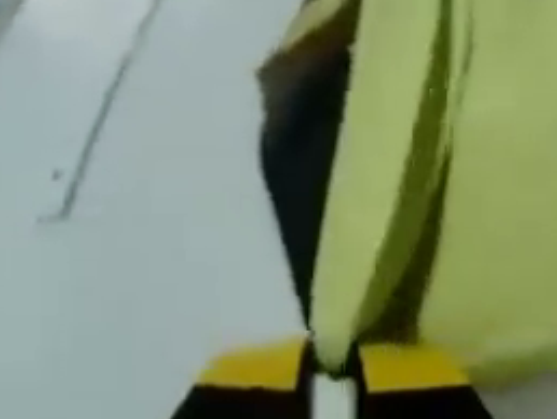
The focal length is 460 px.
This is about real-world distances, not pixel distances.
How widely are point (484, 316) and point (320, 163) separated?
0.269ft

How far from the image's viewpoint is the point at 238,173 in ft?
0.651

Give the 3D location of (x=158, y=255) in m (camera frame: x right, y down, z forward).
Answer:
(-0.056, 0.022, 0.209)

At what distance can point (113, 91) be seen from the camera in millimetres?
311

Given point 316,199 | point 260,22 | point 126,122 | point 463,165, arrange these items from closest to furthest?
point 463,165
point 316,199
point 260,22
point 126,122

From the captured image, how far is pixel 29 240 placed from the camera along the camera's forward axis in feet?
0.982

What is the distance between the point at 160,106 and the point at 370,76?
15.0 cm

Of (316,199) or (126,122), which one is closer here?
(316,199)

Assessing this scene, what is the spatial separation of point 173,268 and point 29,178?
22.2cm

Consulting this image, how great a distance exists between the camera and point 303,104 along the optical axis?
0.181 m

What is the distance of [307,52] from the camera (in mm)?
191

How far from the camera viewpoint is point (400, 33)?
15.2 centimetres

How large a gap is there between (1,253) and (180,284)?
226 millimetres

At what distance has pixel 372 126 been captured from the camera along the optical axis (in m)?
0.143

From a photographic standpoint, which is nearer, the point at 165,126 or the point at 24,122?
the point at 165,126

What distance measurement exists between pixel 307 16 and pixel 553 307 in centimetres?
16.7

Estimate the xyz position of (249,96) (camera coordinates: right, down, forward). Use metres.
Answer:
(-0.014, -0.054, 0.216)

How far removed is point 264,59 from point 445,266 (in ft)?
0.473

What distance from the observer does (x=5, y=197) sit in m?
0.363

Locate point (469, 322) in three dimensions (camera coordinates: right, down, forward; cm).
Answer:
(5.0, 3.2, 11.3)

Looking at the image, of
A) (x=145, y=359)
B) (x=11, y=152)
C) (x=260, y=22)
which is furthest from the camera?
(x=11, y=152)

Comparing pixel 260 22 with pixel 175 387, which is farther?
pixel 260 22

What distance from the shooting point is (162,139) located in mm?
244
